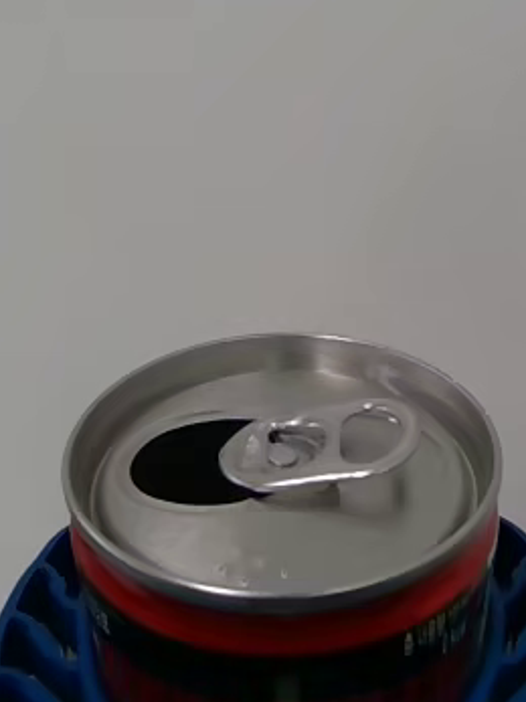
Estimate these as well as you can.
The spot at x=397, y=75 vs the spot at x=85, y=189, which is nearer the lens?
spot at x=397, y=75
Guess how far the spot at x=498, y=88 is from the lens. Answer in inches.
7.4
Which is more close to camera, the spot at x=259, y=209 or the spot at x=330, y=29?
spot at x=330, y=29
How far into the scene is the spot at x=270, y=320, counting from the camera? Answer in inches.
10.6
